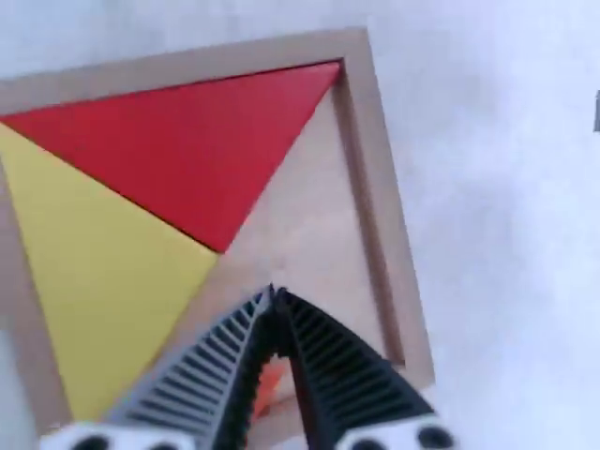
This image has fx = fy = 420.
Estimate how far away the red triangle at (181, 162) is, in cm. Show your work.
Actual span ≈ 4.2 cm
Endpoints: (169, 87), (193, 238)
Span in the image = √((193 − 169)² + (238 − 87)²) = 153 px
Distance from the camera = focal length × actual span / span in the image = 420 × 4.2 / 153 = 11.5 cm
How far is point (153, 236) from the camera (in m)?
0.12
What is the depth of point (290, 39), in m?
0.13
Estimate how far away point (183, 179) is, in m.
0.12
